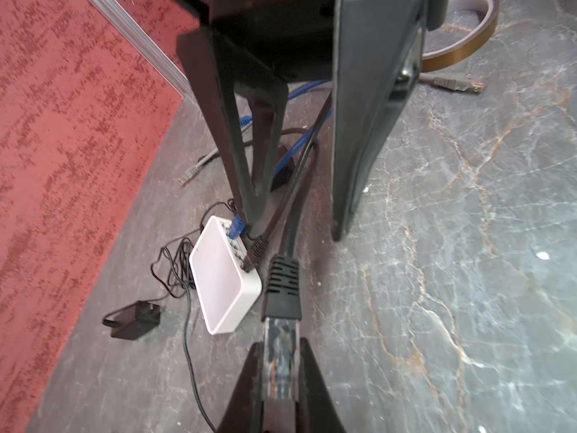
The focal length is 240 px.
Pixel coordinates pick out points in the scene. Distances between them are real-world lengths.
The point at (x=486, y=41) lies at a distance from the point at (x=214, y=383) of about 41 centimetres.
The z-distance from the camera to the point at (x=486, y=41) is 24 centimetres.
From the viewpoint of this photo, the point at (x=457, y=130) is 22 centimetres away.
